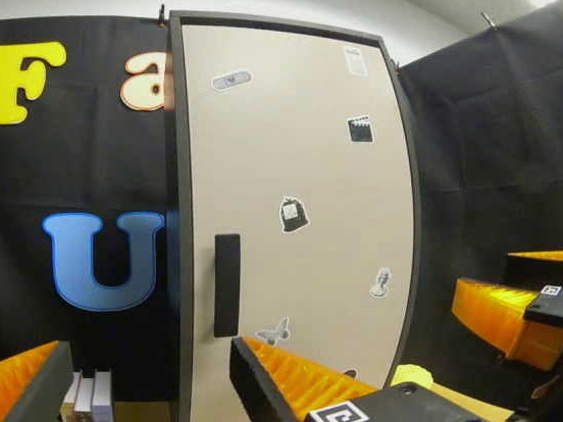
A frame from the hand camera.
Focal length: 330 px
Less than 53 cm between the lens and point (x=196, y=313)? yep
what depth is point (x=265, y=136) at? 42.8 cm
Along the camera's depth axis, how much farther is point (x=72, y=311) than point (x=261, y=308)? 26.4 cm
